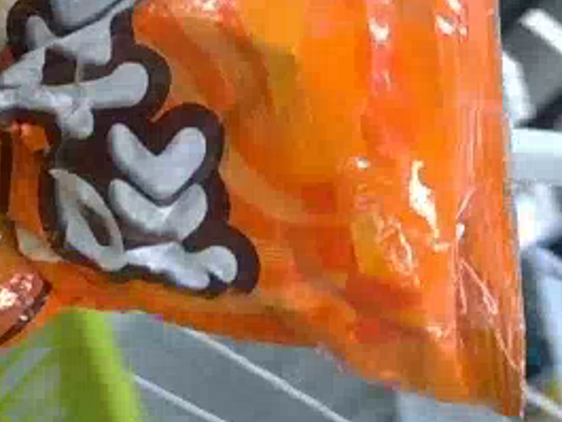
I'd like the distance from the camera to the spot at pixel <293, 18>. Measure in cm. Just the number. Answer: 16
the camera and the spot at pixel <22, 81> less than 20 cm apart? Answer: yes
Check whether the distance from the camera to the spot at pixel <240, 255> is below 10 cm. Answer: no
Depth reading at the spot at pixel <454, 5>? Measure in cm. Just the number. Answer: 16
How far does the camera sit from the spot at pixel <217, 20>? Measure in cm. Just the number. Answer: 16
